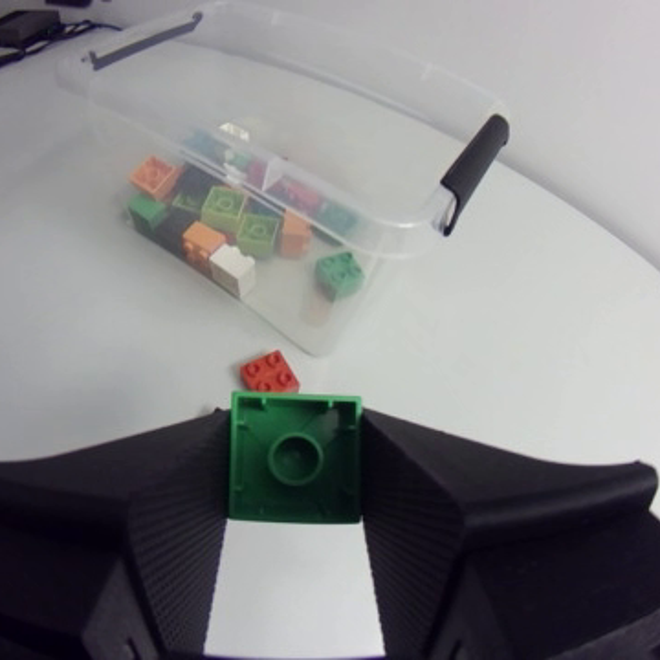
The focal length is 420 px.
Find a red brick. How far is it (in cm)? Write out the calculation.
Location: (268, 373)
Endpoints: (237, 371), (292, 371)
Apparent span = 292 - 237 = 55 px
True span ~ 3.9 cm
Depth = focal length * true span / apparent span = 420 * 3.9 / 55 = 29.8 cm
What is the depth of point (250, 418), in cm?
9.6
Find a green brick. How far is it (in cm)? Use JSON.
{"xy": [294, 457], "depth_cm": 9.2}
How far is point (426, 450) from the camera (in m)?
0.065
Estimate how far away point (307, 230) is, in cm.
21.0
